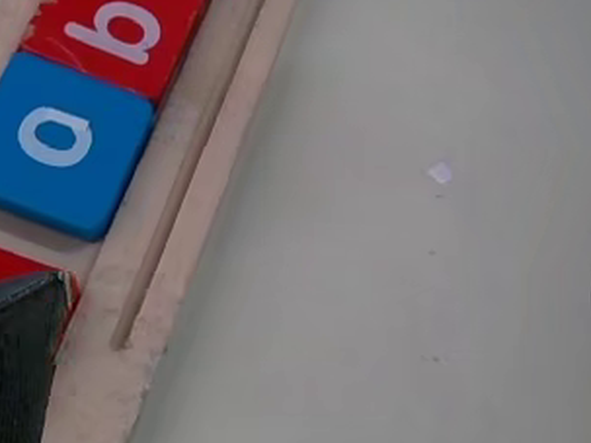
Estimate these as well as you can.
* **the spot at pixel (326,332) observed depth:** 16 cm
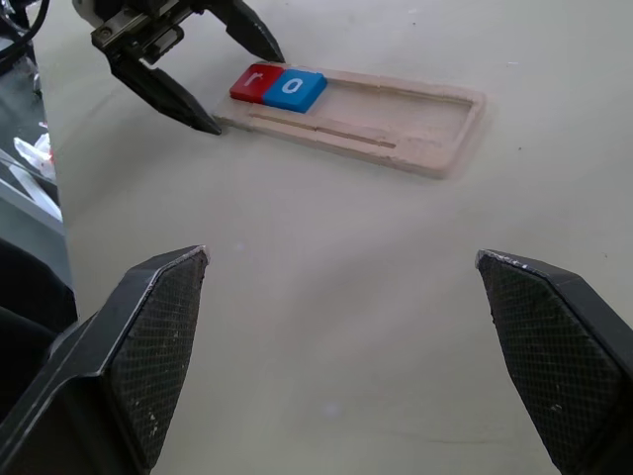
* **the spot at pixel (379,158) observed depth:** 20 cm
